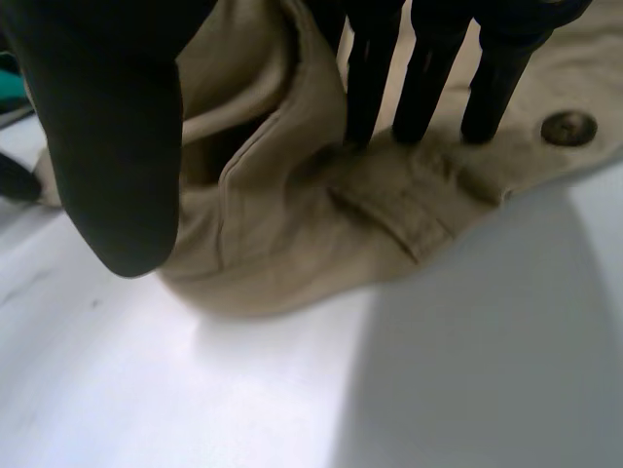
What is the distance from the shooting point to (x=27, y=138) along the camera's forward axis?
427 millimetres

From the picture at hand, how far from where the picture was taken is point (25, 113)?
0.469 meters
